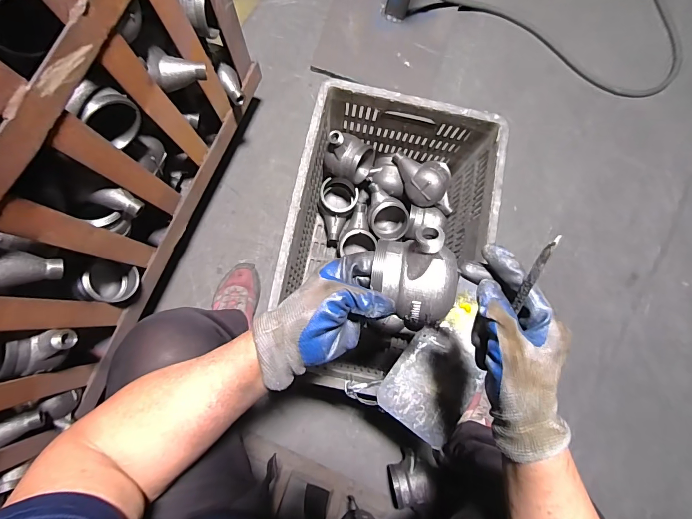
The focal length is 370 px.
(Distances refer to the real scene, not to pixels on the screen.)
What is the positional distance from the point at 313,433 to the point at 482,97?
0.870 metres

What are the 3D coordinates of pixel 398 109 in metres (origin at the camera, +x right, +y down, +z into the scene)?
(0.088, -0.253, 0.613)

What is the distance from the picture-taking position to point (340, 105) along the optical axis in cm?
64.8

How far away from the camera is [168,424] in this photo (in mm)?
302

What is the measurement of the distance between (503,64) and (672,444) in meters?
0.944

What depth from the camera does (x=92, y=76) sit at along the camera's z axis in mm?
411

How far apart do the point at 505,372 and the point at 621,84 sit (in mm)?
1020

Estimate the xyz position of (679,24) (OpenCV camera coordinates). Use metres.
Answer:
(0.870, -0.615, 0.953)

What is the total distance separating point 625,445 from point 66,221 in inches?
42.74

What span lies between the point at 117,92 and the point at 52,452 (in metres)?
0.392

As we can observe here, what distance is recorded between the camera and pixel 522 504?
12.01 inches

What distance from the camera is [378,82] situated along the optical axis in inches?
34.23

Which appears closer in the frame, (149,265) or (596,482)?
(149,265)

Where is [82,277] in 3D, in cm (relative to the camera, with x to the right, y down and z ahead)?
(-41.0, 2.8, 56.8)

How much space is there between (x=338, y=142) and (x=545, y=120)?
1.863 ft

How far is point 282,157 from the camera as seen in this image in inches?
34.38

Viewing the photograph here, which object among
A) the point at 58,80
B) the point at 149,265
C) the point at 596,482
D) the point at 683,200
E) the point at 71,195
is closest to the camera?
the point at 58,80

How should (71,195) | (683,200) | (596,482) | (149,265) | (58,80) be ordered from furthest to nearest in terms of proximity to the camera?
(683,200) → (596,482) → (149,265) → (71,195) → (58,80)

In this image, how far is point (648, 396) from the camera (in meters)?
0.802

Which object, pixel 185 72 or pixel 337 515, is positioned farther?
pixel 337 515

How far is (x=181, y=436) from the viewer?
0.992 ft

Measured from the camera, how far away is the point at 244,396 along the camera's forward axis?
322 millimetres

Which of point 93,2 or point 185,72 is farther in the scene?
point 185,72
